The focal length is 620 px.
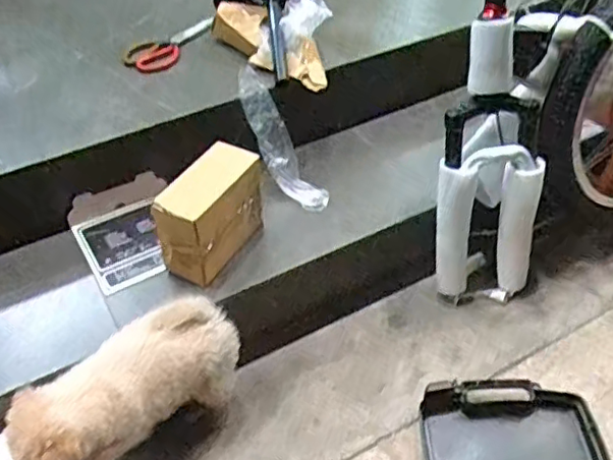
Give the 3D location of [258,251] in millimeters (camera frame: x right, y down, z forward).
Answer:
(-82, 37, 1053)

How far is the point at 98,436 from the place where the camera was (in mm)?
809

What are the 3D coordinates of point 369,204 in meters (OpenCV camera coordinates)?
(0.114, -0.047, 1.130)

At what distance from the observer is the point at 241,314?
1.024 meters

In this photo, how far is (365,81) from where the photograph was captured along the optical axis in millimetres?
1215

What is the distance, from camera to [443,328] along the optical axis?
109.8cm

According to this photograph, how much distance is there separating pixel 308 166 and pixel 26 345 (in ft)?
1.844

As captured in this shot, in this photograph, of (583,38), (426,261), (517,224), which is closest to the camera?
(583,38)

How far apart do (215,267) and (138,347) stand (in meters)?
0.196

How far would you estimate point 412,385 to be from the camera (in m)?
1.023

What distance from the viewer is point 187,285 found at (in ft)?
3.195

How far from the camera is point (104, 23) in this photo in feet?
3.798

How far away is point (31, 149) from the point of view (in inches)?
41.13

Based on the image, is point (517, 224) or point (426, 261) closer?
point (517, 224)

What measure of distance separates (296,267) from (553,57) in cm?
52.8

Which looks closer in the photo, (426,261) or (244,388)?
(244,388)

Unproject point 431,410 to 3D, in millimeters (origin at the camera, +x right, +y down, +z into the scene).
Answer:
(195, 283, 976)

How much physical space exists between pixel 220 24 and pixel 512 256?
0.670 metres

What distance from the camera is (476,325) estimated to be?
1.102 meters

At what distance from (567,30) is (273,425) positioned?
0.768 meters

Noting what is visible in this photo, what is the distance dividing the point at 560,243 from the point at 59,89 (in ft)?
3.078

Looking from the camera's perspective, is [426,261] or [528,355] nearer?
[528,355]

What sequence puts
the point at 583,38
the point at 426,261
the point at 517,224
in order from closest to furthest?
1. the point at 583,38
2. the point at 517,224
3. the point at 426,261
